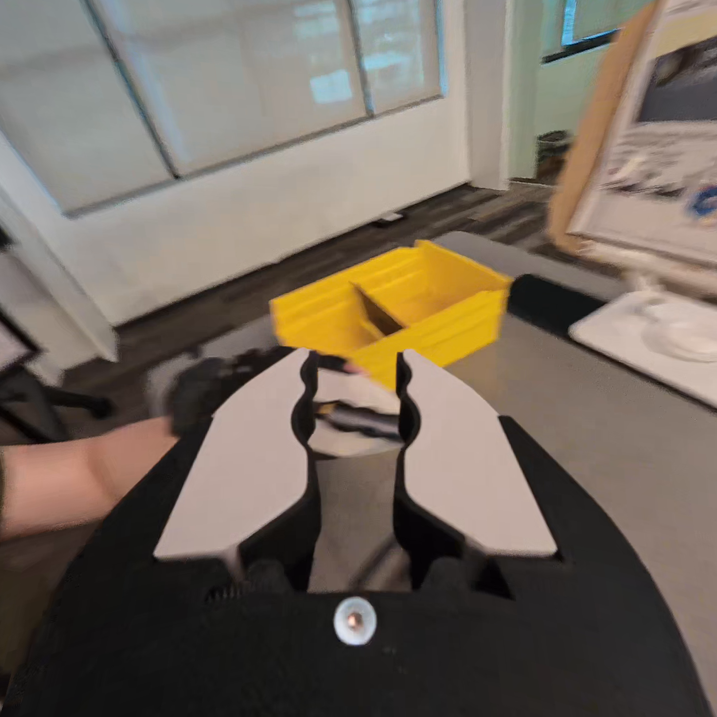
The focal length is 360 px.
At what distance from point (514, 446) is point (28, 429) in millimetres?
1002

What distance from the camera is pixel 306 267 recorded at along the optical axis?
278.0 centimetres

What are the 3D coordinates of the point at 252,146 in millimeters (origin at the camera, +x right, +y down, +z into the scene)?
(-747, -1490, 2589)

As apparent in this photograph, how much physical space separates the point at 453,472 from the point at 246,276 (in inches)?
119.94

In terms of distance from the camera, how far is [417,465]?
7.9cm

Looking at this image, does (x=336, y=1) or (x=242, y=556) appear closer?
(x=242, y=556)

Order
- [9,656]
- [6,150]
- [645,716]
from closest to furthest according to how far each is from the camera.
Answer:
[645,716]
[9,656]
[6,150]

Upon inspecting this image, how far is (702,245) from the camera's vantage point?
33.5cm

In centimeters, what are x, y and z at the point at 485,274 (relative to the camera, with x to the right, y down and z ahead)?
(17.7, -11.5, 50.2)

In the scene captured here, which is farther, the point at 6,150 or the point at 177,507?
the point at 6,150

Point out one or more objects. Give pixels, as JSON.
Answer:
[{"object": "yellow divided bin", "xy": [396, 310]}]

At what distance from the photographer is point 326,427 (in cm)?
29.0

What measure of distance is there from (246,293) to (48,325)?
1210 millimetres

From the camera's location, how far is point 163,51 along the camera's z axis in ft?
7.15

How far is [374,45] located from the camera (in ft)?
8.77

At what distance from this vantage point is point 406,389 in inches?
4.07

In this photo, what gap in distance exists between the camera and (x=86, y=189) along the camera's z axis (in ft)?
7.44

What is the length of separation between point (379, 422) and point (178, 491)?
21.3 cm
